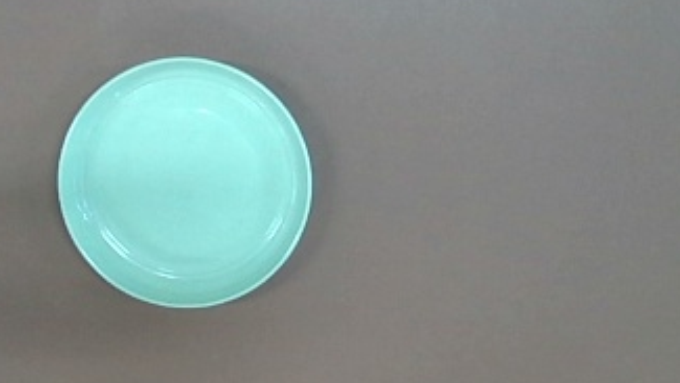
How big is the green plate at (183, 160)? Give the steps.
Physical size ≈ 19.7 cm
Opposite edges: (59, 182), (310, 182)
Size in the image = 310 − 59 = 251 px
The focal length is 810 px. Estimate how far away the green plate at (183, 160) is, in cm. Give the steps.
Distance = focal length × physical size / size in the image = 810 × 19.7 / 251 = 63.6 cm
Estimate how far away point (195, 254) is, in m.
0.664
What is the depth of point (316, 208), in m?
0.660
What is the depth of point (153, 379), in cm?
69.1
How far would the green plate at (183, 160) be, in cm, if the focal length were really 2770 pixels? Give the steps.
Distance = focal length × physical size / size in the image = 2770 × 19.7 / 251 = 217.4 cm
